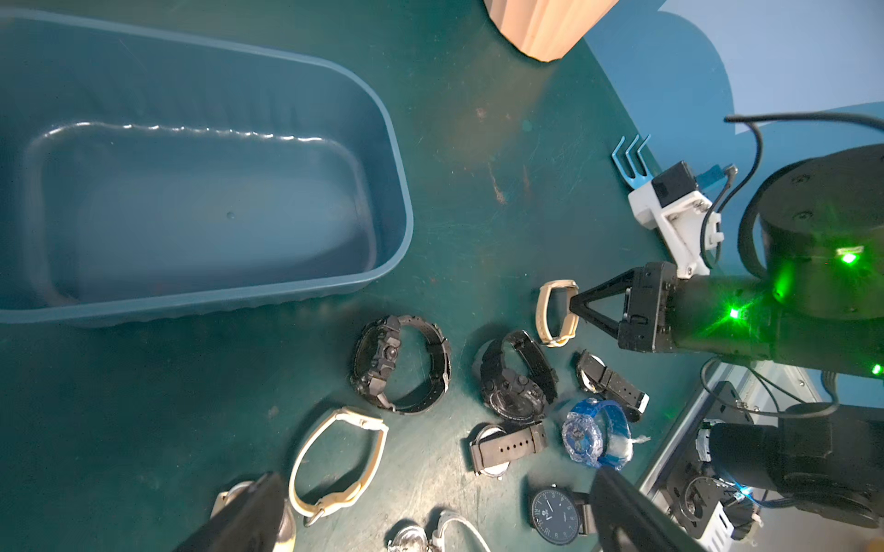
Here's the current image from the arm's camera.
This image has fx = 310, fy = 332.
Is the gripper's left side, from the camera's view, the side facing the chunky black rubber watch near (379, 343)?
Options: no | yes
yes
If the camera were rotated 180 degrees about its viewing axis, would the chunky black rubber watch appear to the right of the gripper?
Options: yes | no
yes
